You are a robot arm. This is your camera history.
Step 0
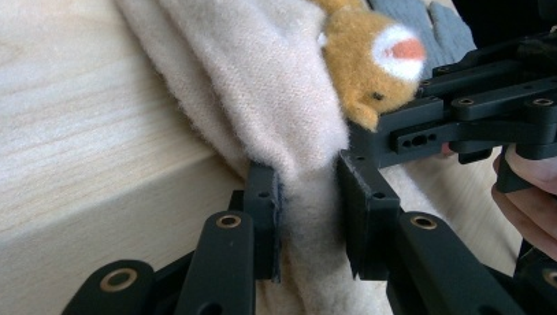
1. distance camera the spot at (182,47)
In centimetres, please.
About 9.0 cm
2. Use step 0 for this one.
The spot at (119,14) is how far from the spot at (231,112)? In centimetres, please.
About 6.5 cm
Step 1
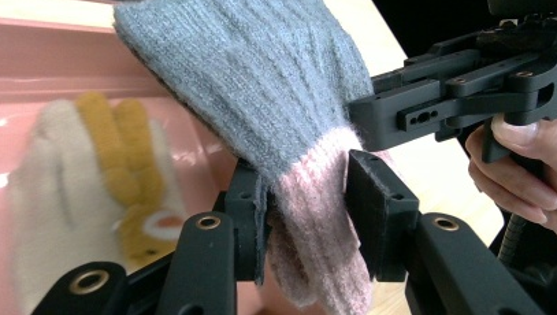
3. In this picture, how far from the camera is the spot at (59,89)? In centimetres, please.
About 22.7 cm
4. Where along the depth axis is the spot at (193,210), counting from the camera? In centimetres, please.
About 24.5 cm
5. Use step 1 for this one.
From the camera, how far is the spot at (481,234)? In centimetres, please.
About 48.9 cm
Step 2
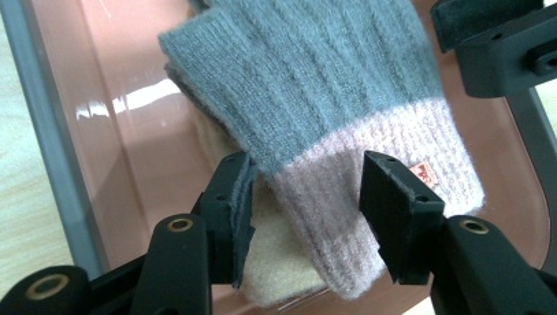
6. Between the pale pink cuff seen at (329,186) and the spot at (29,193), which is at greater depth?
The spot at (29,193)
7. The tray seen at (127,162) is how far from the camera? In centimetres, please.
About 15.9 cm
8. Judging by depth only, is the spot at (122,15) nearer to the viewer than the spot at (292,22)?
No
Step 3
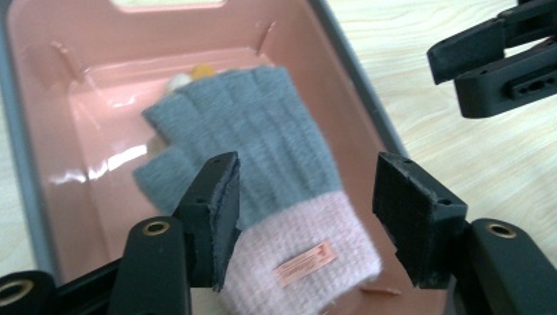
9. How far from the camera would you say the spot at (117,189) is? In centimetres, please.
About 21.1 cm
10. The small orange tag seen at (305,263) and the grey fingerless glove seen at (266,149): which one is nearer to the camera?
The small orange tag
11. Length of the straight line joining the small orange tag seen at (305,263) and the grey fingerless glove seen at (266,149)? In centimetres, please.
About 6.6 cm
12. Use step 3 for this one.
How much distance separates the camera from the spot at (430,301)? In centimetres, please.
About 17.8 cm
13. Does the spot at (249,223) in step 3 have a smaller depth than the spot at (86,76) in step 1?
Yes
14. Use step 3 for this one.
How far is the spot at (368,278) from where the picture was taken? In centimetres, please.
About 15.8 cm
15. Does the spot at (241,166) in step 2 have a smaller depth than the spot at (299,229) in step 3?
Yes
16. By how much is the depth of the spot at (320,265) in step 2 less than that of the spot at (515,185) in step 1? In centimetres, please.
6.2 cm
